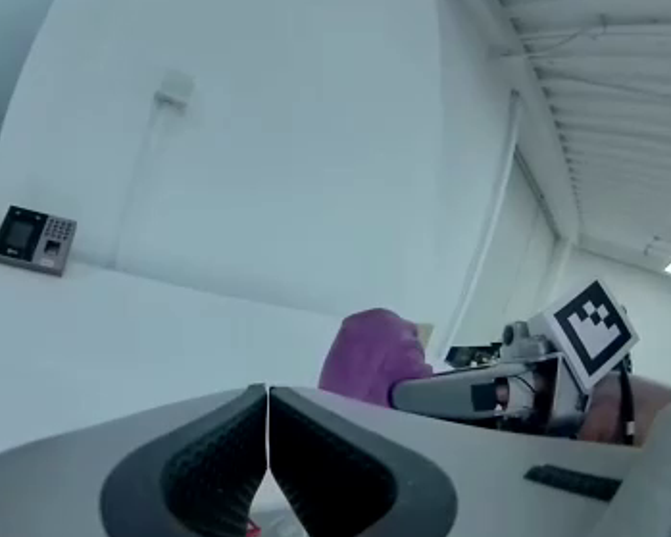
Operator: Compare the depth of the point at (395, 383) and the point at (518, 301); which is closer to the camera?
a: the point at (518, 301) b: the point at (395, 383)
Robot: b
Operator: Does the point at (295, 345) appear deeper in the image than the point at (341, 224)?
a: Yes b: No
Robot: b
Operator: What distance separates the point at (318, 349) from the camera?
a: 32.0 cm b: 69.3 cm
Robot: b
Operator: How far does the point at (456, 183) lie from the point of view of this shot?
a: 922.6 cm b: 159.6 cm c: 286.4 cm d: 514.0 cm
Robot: b
